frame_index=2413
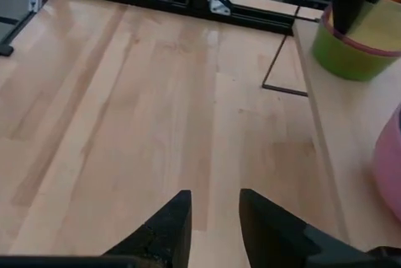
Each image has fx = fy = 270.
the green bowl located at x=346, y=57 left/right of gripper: right
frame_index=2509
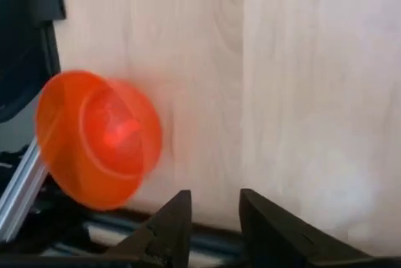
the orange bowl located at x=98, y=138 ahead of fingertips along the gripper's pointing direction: 181 millimeters
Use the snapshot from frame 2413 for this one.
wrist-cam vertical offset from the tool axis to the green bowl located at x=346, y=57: up: 50 millimeters
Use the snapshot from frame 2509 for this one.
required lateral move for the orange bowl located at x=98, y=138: left
